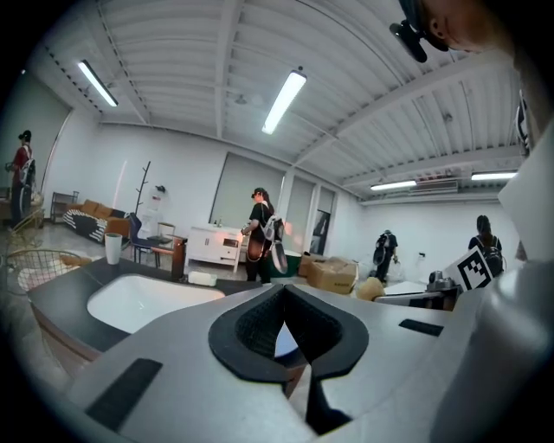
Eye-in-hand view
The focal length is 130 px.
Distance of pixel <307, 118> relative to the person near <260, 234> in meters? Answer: 2.05 m
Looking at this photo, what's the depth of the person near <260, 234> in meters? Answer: 1.79 m
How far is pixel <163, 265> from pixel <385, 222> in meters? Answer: 5.77 m
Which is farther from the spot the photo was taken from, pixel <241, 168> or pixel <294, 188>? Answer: Pixel <294, 188>
